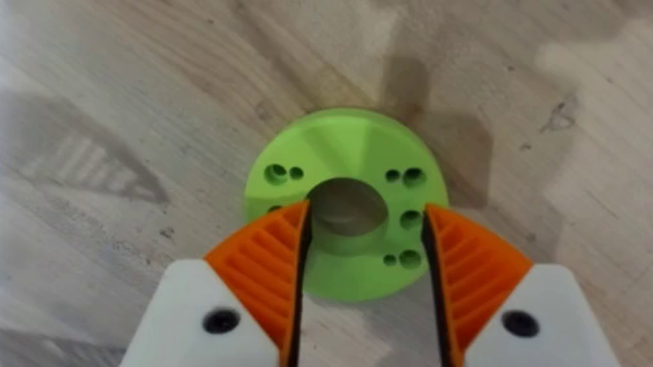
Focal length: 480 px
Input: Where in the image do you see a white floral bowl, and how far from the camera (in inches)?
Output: not visible
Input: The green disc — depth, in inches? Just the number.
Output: 8.8
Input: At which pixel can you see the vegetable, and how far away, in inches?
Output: can't see any vegetable
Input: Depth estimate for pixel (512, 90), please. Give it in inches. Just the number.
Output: 7.6
